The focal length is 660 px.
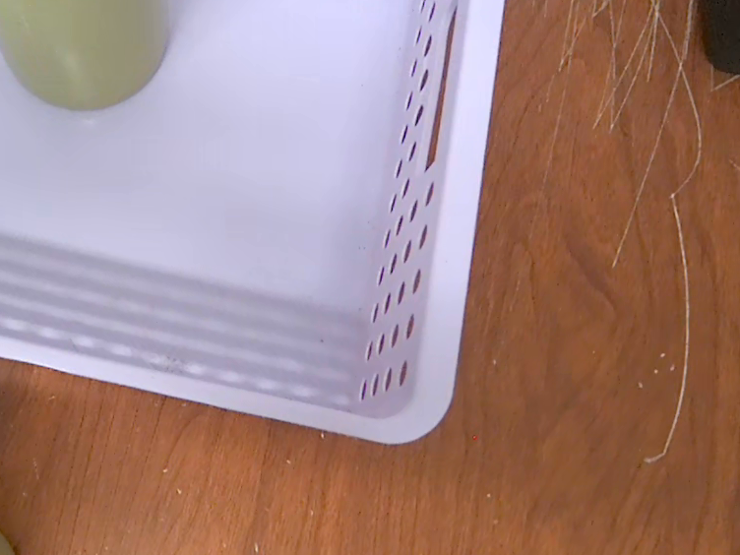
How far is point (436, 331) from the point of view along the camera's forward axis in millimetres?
211

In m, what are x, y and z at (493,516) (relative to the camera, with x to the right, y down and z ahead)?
(0.048, 0.092, 0.281)

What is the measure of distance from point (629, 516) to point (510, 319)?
0.089 m

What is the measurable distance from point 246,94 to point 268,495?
0.167 meters

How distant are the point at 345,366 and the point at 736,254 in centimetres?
18.3

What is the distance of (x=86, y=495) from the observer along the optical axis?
0.799ft

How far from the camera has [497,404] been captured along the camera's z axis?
11.58 inches

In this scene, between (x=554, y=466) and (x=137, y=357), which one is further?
(x=554, y=466)

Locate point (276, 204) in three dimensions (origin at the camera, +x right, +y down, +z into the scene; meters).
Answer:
(-0.044, -0.030, 0.295)

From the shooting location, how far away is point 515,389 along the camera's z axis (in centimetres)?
29.8

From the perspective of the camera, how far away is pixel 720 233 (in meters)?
0.340

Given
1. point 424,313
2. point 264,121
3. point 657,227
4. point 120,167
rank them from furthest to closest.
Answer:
point 657,227, point 264,121, point 120,167, point 424,313

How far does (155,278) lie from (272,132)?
82 millimetres

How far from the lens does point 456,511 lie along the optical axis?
0.278 m

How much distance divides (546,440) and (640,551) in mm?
54

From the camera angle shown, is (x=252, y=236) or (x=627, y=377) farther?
(x=627, y=377)

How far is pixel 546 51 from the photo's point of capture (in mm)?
347

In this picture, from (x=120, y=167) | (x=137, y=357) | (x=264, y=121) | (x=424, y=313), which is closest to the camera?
(x=424, y=313)

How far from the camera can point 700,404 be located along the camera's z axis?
0.315 m

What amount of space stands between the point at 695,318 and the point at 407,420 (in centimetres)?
17.8

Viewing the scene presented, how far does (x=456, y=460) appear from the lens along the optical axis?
0.930ft

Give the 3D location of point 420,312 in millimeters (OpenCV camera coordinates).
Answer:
(14, 11, 218)

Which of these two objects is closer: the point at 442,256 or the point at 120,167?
the point at 442,256
